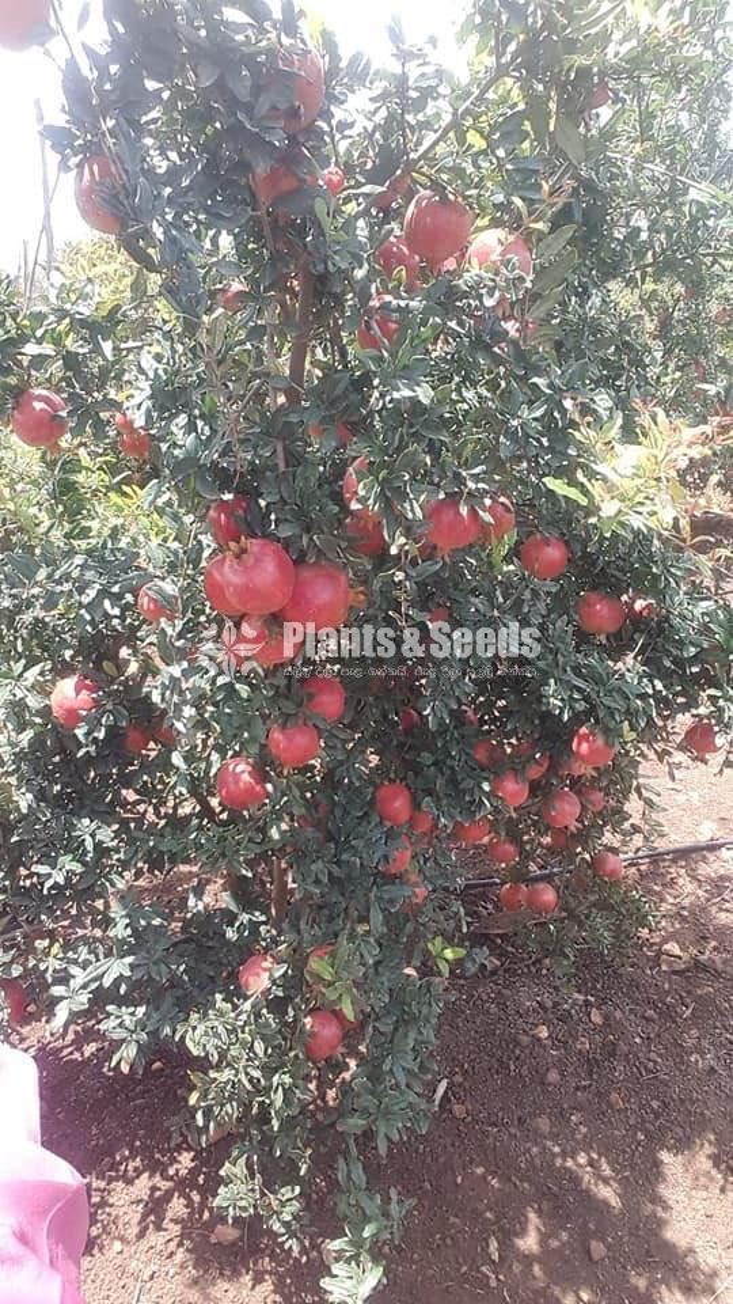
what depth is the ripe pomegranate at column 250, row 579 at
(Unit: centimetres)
103 centimetres.
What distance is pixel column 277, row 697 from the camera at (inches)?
48 inches.
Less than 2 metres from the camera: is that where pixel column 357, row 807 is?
Yes.
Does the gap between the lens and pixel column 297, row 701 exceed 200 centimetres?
No.
